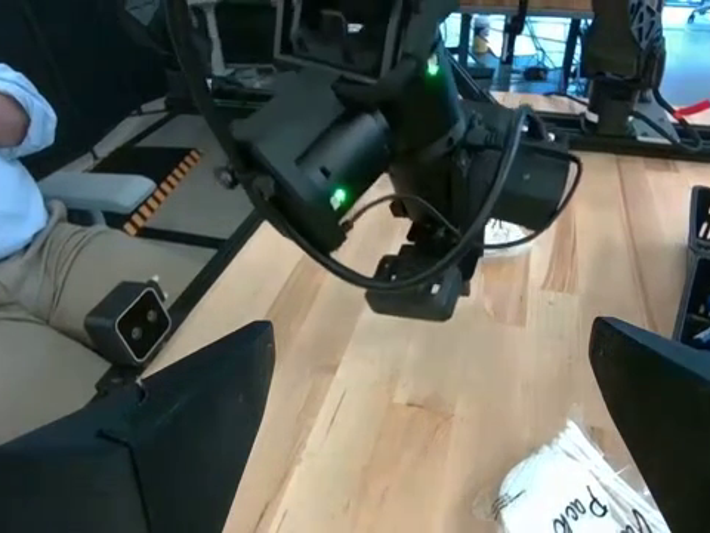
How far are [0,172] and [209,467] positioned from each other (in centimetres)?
83.0

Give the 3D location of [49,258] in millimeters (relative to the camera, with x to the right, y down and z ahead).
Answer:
(-470, -13, 788)

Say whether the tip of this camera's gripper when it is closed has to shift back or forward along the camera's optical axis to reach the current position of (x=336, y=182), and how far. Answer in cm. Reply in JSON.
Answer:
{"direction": "forward", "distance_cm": 12.0}

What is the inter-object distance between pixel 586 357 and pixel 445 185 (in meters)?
0.180

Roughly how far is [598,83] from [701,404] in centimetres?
60.1

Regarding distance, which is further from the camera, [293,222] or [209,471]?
[293,222]

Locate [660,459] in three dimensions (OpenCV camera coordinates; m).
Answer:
(0.054, 0.034, 0.081)

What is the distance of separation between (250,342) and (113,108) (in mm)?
3260

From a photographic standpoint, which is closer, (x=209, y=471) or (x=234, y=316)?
(x=209, y=471)

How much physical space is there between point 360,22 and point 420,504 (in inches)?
10.28

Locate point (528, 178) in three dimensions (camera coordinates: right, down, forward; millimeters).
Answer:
(102, -52, 276)

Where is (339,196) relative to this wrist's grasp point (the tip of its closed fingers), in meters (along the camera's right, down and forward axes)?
(-0.027, -0.051, 0.124)

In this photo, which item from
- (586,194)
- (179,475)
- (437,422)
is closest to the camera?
(179,475)

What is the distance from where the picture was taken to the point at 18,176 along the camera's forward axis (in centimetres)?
76.8

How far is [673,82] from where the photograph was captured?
2.884 meters

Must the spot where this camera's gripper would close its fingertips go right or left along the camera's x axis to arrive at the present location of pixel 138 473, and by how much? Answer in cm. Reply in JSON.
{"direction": "left", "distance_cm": 4.7}

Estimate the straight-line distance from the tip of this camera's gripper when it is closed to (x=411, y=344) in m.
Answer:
0.272

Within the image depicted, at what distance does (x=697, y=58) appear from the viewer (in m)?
3.201

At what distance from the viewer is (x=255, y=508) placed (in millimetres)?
289

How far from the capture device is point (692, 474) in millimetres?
73

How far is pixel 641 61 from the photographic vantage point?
50.5 cm

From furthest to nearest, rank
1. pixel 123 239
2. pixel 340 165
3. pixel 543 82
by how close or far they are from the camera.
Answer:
1. pixel 543 82
2. pixel 123 239
3. pixel 340 165

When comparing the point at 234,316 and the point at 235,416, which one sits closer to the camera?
the point at 235,416

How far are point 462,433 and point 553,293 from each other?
16.2 centimetres

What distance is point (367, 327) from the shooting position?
15.48 inches

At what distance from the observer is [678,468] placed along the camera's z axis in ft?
0.249

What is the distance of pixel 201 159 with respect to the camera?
2.568m
